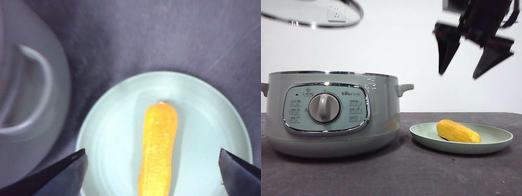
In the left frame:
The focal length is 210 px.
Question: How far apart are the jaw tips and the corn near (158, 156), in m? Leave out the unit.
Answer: 0.101

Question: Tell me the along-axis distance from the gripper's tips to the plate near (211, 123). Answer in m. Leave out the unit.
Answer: 0.127

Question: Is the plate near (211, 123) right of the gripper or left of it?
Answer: right

